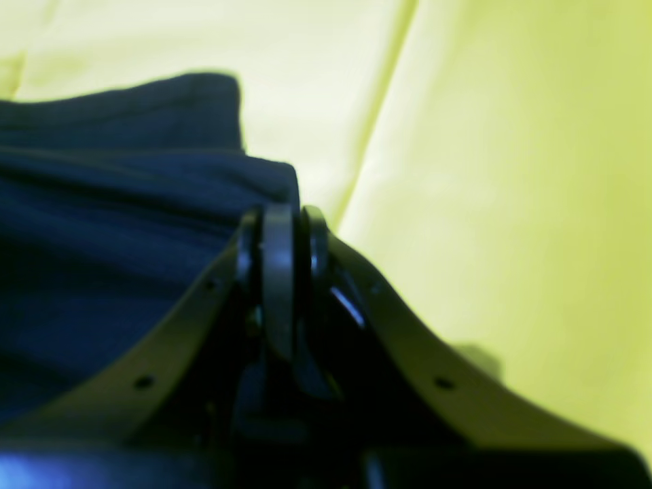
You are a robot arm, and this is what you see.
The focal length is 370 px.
Prompt: Give me the direct distance from pixel (641, 28) to pixel (396, 168).
Options: 3.6 inches | 7.4 inches | 15.1 inches
Response: 7.4 inches

Prompt: the depth at pixel (396, 168)?
Options: 9.3 inches | 5.6 inches | 3.4 inches | 2.0 inches
Response: 9.3 inches

Prompt: Could you estimate how far pixel (441, 121) is from the camera?
Options: 9.5 inches | 14.8 inches
Response: 9.5 inches

Prompt: Depth reading at pixel (543, 184)?
Options: 38.0 inches | 9.3 inches | 18.8 inches
Response: 9.3 inches

Prompt: Camera distance of pixel (613, 407)?
Options: 8.4 inches | 3.9 inches
Response: 8.4 inches

Prompt: Measure the straight-line distance from pixel (98, 209) to pixel (543, 184).
Options: 5.0 inches | 1.3 inches | 10.0 inches | 2.5 inches
Response: 10.0 inches

Prompt: Distance of pixel (441, 121) relative to pixel (613, 407)?
Options: 10.4 inches | 5.2 inches | 14.6 inches | 7.4 inches
Response: 7.4 inches

